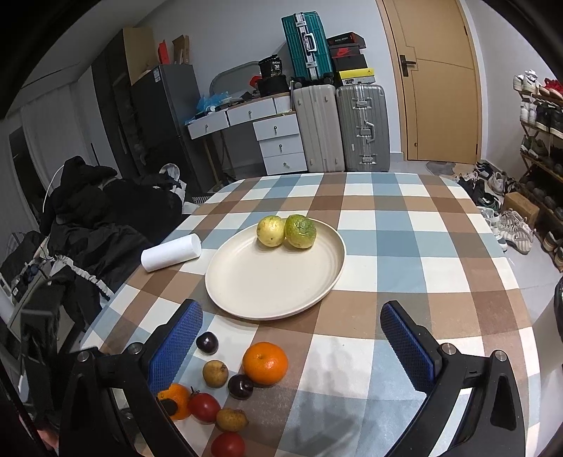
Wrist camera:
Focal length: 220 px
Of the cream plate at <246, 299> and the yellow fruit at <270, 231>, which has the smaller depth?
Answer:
Should be the cream plate.
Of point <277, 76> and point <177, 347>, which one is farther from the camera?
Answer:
Point <277, 76> is the farther one.
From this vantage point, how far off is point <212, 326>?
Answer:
Point <212, 326> sits about 23.9 centimetres away.
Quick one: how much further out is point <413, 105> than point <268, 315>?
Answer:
Close to 152.3 centimetres.
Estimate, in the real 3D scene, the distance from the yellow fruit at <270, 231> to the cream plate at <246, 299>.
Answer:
Estimated: 10.5 centimetres.
